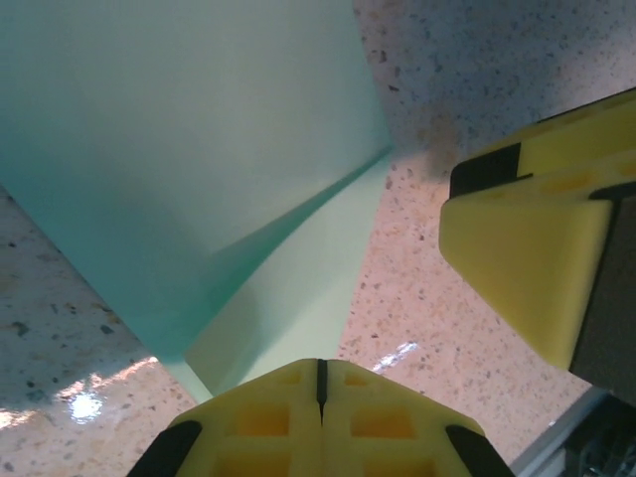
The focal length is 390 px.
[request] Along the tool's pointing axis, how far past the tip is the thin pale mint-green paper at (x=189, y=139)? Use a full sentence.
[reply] The approach depth from the fingertips to the thin pale mint-green paper at (x=189, y=139) is about 0.028 m.
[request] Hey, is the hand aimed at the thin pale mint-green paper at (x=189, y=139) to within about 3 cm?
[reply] nope
